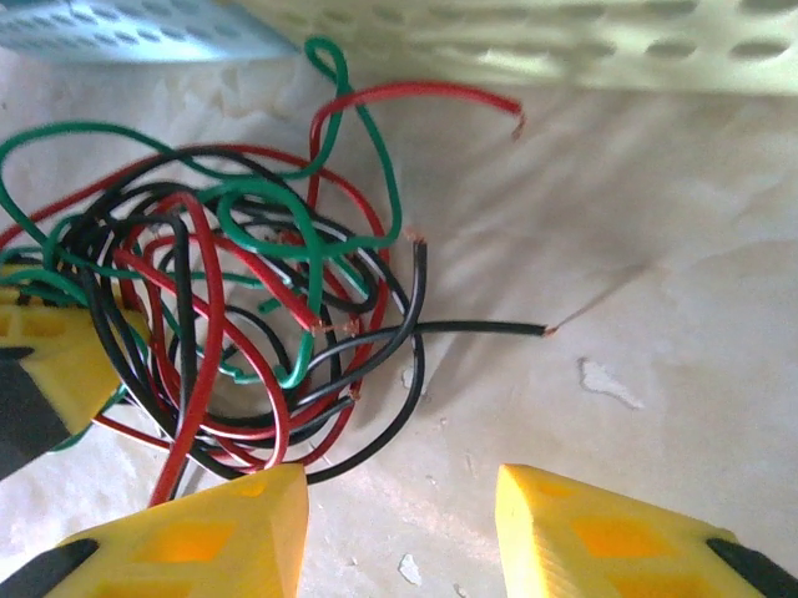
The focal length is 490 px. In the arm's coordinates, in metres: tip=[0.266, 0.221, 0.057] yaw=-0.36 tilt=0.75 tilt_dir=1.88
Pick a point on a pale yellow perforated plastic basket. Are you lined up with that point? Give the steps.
Pale yellow perforated plastic basket: pixel (652, 44)
Spot straight below the gripper: (487, 450)
Gap right in the picture ~ 0.047 m
Gap up in the picture ~ 0.085 m
Picture right, in the arm's axes = (cos(yaw), sin(yaw)) = (cos(-0.36), sin(-0.36)) = (0.936, -0.352)
Picture up, in the arm's axes = (-sin(yaw), cos(yaw)) = (0.352, 0.936)
Move = gap right * picture right + gap up * picture up = 0.047 * (0.936, -0.352) + 0.085 * (0.352, 0.936) = (0.074, 0.063) m
New position = tip + move = (0.266, 0.221) + (0.074, 0.063) = (0.340, 0.284) m
Length of the move = sqrt(0.074**2 + 0.063**2) = 0.097 m
Lined up (within 0.02 m)? 0.097 >= 0.02, so no
